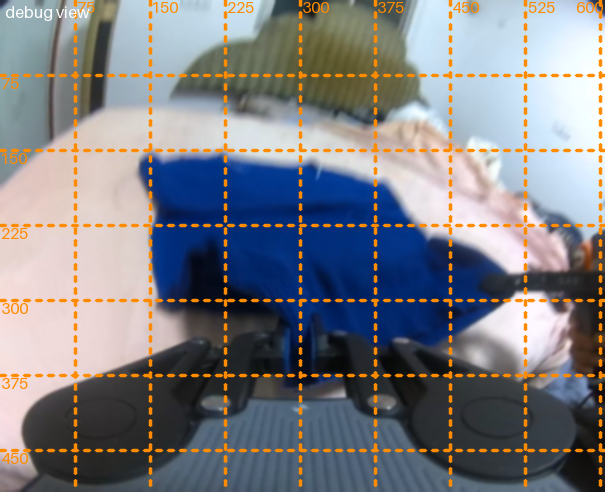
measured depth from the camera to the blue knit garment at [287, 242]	31 centimeters
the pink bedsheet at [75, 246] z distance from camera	23 centimeters
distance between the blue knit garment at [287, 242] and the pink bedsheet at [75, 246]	24 centimeters
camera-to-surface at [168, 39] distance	106 centimeters
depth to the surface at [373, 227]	41 centimeters
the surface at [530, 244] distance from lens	60 centimeters
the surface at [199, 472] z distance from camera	4 centimeters
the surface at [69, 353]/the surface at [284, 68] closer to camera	the surface at [69, 353]
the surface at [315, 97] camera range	166 centimeters
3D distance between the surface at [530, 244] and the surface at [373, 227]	57 centimeters
